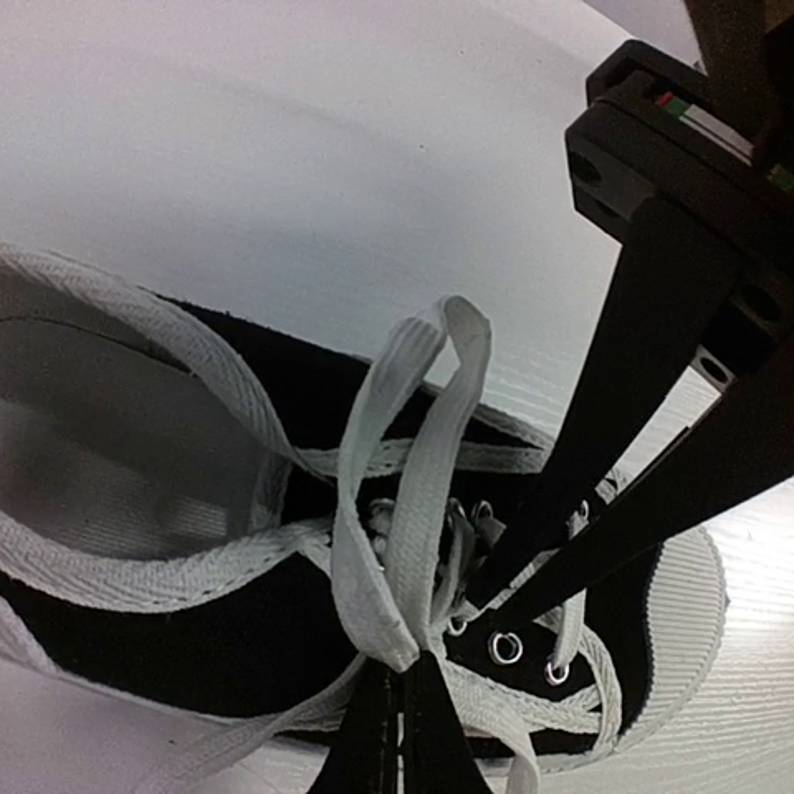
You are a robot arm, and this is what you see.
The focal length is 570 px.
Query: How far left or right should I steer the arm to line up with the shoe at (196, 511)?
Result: left by 43 mm
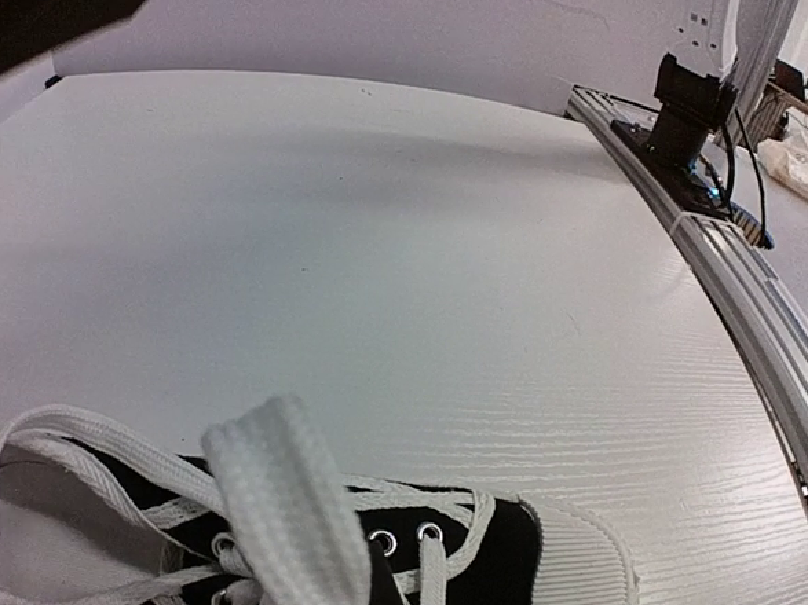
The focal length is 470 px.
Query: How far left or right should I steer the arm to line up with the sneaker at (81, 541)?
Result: left by 86 mm
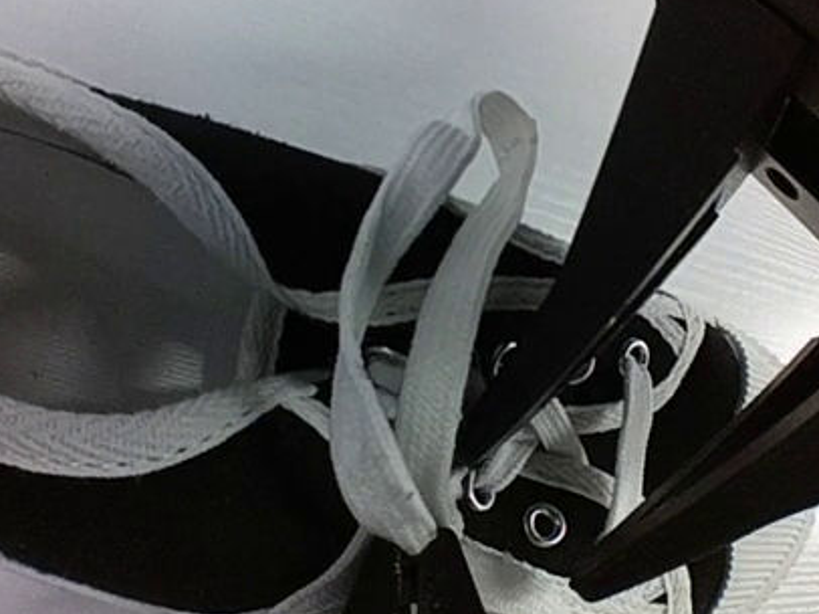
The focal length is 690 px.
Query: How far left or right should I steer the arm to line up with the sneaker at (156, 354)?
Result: left by 44 mm
